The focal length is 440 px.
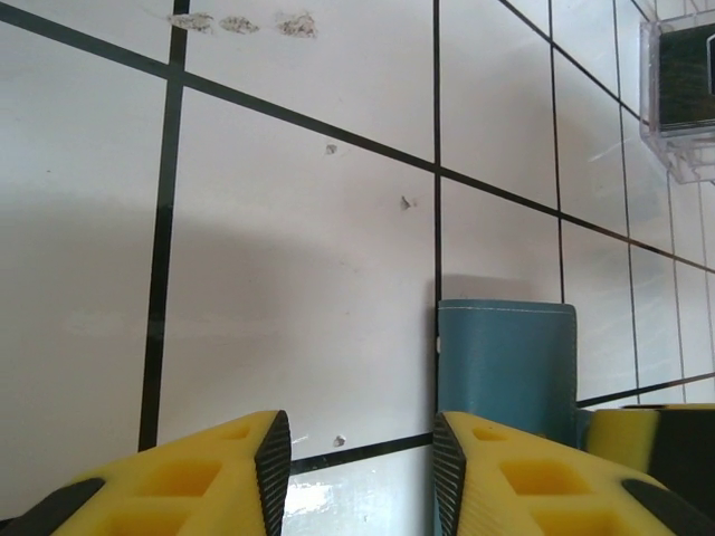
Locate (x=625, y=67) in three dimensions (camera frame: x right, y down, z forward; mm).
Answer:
(200, -151, 324)

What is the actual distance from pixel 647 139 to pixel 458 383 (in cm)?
30.3

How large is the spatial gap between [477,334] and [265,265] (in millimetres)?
76

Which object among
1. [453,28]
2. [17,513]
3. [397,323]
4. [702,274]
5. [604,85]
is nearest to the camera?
[17,513]

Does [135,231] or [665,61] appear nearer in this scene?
[135,231]

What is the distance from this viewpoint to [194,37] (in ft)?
0.372

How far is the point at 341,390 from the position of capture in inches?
5.27

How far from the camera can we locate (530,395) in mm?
162

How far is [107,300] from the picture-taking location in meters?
0.095

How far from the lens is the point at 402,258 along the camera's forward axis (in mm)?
155

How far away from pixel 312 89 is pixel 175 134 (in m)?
0.047

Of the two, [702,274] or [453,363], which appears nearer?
[453,363]

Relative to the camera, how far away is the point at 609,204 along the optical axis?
0.281m

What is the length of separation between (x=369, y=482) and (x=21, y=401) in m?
0.096

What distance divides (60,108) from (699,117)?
1.306 ft

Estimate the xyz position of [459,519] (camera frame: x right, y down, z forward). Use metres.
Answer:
(0.017, 0.041, 0.073)

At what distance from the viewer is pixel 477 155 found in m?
0.191

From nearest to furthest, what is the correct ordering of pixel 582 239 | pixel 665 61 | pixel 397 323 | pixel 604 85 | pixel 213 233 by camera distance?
1. pixel 213 233
2. pixel 397 323
3. pixel 582 239
4. pixel 604 85
5. pixel 665 61

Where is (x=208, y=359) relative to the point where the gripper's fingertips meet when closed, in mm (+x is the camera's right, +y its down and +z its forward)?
(-38, -12, 15)

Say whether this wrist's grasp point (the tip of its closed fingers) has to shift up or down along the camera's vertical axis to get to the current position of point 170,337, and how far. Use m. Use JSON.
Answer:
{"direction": "up", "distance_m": 0.018}

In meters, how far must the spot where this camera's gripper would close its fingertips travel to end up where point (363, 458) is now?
0.050

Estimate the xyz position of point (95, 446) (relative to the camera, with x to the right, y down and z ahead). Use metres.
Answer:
(-0.054, 0.037, 0.092)

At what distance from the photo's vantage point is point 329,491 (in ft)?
0.419

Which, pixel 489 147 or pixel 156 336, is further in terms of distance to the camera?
pixel 489 147

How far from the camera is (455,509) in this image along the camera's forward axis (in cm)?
7.6

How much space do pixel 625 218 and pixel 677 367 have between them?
140mm

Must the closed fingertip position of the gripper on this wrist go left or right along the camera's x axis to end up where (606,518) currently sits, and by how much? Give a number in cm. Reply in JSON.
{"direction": "right", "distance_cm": 3.1}
